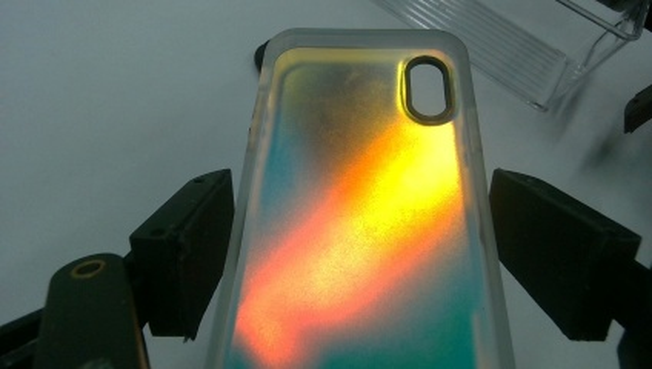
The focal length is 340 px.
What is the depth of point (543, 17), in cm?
33.6
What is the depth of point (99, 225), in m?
0.163
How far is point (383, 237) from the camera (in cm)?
8.3
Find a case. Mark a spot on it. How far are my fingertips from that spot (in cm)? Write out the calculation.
Where the fingertips would meet: at (355, 190), depth ≈ 11.2 cm
Case: at (362, 154), depth ≈ 9.2 cm
Ahead = object depth - fingertip depth = 9.2 - 11.2 = -2.0 cm
Right of the fingertips ≈ 0.0 cm
Down from the fingertips ≈ -1.0 cm
Distance = √(ahead² + right² + down²) = √((-2.0)² + 0.0² + (-1.0)²) = 2.2 cm
